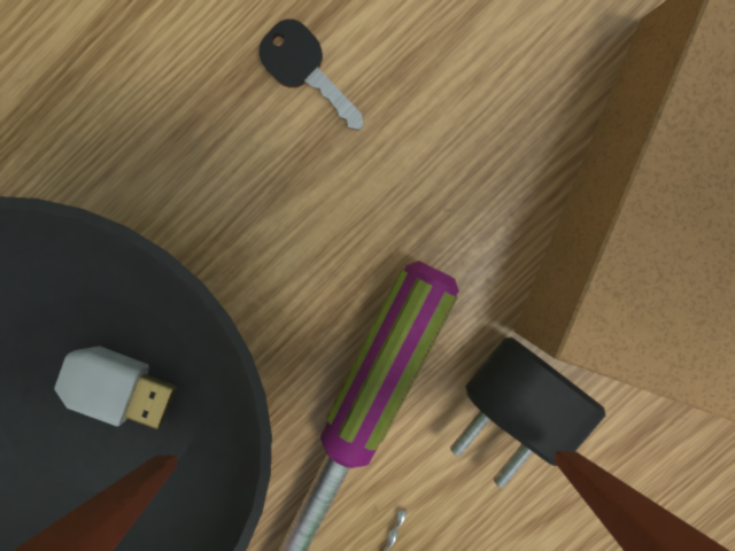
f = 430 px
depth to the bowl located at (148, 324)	14.4 cm
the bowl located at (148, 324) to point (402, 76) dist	11.9 cm
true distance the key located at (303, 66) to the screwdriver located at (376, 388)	10.5 cm
